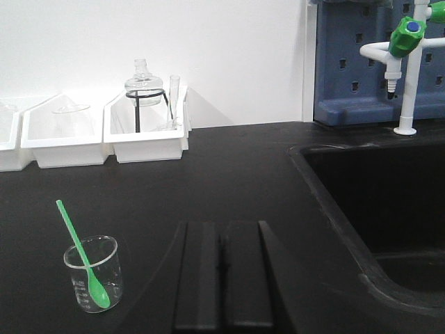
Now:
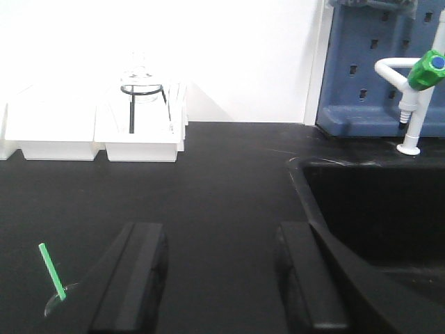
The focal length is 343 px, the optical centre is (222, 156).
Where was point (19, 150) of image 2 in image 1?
[34, 162]
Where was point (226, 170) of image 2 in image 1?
[230, 161]
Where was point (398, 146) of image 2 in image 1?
[395, 129]
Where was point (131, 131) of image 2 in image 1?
[137, 131]
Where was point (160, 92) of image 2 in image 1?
[162, 95]
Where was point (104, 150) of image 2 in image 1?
[113, 155]
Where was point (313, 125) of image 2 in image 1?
[311, 121]
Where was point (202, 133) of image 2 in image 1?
[205, 136]
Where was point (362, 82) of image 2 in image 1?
[353, 75]
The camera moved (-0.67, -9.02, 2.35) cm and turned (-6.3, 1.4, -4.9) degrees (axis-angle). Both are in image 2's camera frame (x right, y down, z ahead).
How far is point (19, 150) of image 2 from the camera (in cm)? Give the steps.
Match in image 1: (34, 162)
Lens distortion: small
Without the rotation = (34, 162) rotated by (6.3, -1.4, 4.9) degrees = (23, 107)
Parallax in y = 107 - 150 = -43 px
Pixels from centre = 107 - 156 = -49 px
Depth = (focal length * move down - pixels from centre * move ahead) / parallax = (343 * (-9.02) - (-49) * 2.35) / (-43) = (-3093.86 - (-115.15)) / (-43) = -2978.71 / (-43) = 69.3 cm
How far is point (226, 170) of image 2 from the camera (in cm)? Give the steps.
Match in image 1: (230, 161)
Lens distortion: small
Without the rotation = (230, 161) rotated by (6.3, -1.4, 4.9) degrees = (223, 124)
Parallax in y = 124 - 170 = -46 px
Pixels from centre = 124 - 156 = -32 px
Depth = (focal length * move down - pixels from centre * move ahead) / parallax = (343 * (-9.02) - (-32) * 2.35) / (-46) = (-3093.86 - (-75.2)) / (-46) = -3018.66 / (-46) = 65.6 cm
